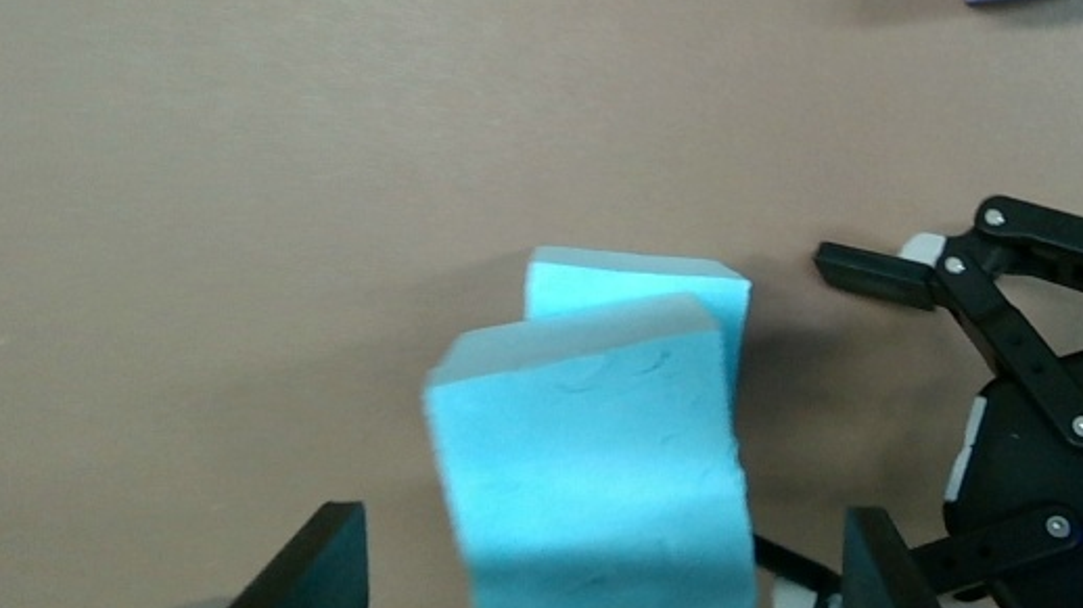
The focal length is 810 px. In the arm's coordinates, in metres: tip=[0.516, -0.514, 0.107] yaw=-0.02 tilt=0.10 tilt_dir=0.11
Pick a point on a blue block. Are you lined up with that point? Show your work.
Blue block: at (594, 481)
Where the gripper would land: (607, 524)
Error right in the picture: about -0.002 m
Error up in the picture: about 0.011 m
Picture right, in the arm's axes = (cos(yaw), sin(yaw)) = (cos(-0.02), sin(-0.02)) = (1.000, -0.020)
Picture up, in the arm's axes = (-sin(yaw), cos(yaw)) = (0.020, 1.000)
Move = error right * picture right + error up * picture up = -0.002 * (1.000, -0.020) + 0.011 * (0.020, 1.000) = (-0.002, 0.011) m
Target = tip + move = (0.516, -0.514) + (-0.002, 0.011) = (0.514, -0.503) m
Length of the move = sqrt((-0.002)^2 + 0.011^2) = 0.011 m
Lined up (within 0.02 m)? 0.011 < 0.02, so yes
